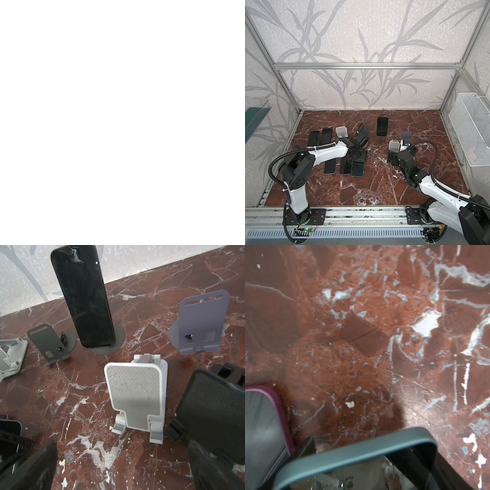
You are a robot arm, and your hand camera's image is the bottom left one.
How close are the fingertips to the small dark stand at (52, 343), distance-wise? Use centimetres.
27.7 cm.
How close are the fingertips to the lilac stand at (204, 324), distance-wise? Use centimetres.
19.3 cm.
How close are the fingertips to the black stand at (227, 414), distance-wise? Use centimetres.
9.4 cm.
